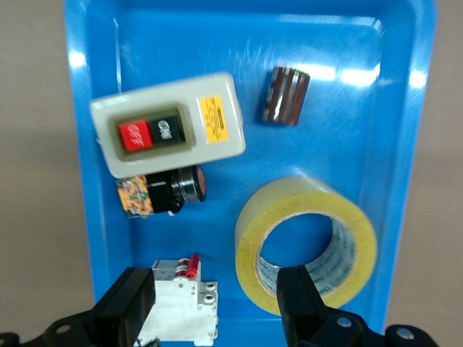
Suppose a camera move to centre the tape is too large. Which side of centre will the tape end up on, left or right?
left

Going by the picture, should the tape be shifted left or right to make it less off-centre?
left

